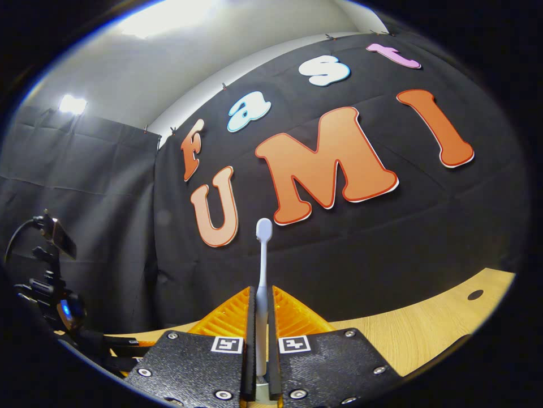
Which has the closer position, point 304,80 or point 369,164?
point 369,164

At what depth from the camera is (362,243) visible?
39.3cm

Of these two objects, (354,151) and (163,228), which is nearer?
(354,151)

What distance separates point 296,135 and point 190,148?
626 mm

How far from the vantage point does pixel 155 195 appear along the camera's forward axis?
90.1 cm

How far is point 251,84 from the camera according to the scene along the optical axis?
0.677m

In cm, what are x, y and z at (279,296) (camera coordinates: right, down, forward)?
(0.7, 7.3, 11.2)

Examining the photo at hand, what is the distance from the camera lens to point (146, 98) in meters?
1.235

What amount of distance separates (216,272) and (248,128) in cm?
64.1

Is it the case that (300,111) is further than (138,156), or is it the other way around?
(138,156)

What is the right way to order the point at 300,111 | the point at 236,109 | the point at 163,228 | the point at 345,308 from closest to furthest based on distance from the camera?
1. the point at 345,308
2. the point at 300,111
3. the point at 236,109
4. the point at 163,228

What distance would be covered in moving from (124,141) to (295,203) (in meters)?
1.134

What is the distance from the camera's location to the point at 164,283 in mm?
720

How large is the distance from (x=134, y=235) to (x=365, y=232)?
98.9 cm

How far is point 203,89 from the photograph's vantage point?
1.178m

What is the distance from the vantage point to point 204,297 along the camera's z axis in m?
0.645

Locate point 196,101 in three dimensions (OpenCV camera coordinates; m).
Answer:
(-0.596, -0.969, 1.174)

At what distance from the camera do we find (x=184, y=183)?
86.0cm

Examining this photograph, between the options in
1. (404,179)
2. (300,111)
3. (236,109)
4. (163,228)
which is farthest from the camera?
(163,228)

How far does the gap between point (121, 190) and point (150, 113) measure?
1.417 meters

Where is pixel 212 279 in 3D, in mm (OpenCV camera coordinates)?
(-231, 344, 643)

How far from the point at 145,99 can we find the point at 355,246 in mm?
2198

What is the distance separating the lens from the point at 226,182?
2.161 feet
